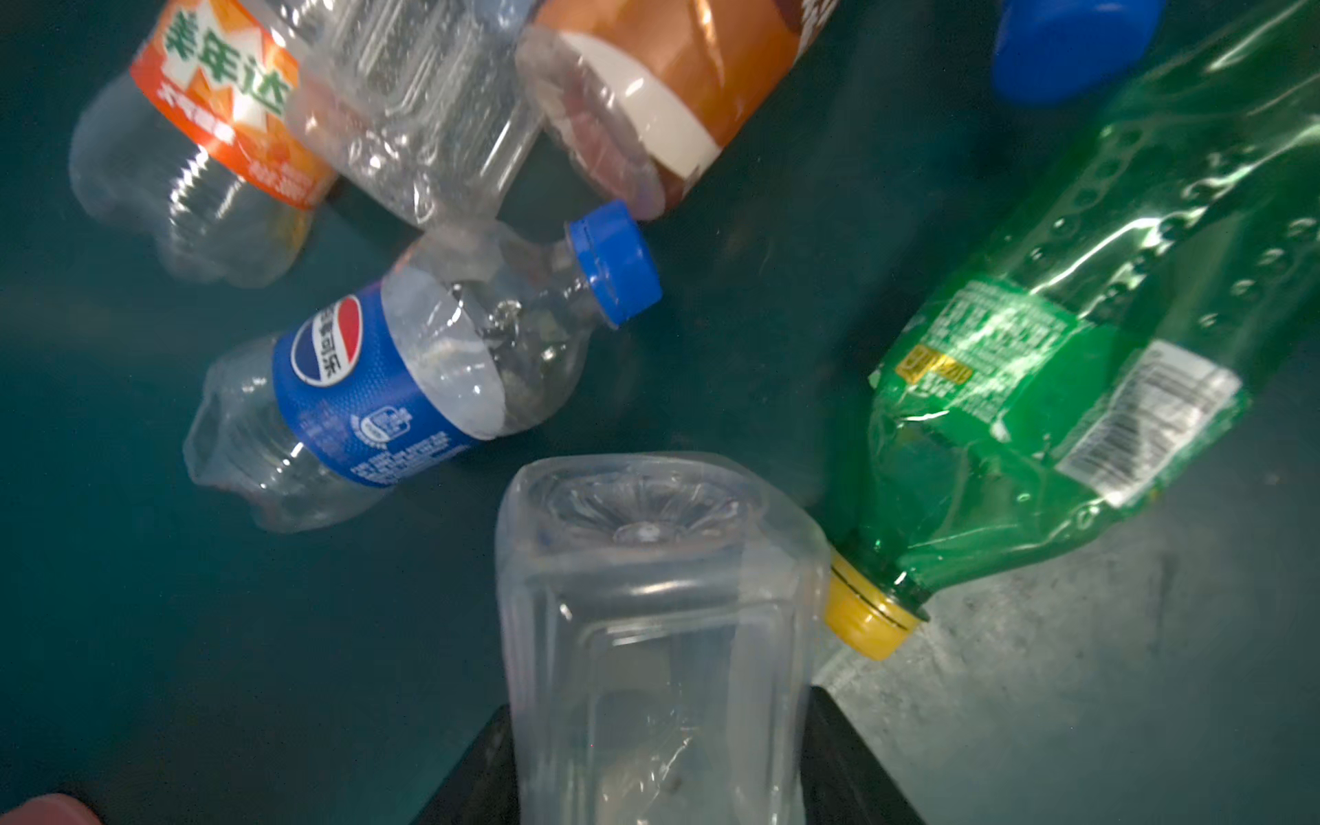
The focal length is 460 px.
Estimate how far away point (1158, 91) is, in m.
0.10
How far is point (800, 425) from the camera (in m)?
0.15
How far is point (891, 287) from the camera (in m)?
0.15
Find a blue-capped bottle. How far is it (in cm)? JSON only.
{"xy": [437, 362], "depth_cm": 12.5}
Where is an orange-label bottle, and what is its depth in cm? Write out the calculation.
Position in the image: (213, 70)
Endpoints: (202, 147), (288, 53)
Apparent size = √((288 - 202)² + (147 - 53)²) = 127 px
Real size ≈ 3.9 cm
Depth = focal length · real size / apparent size = 460 · 3.9 / 127 = 14.1 cm
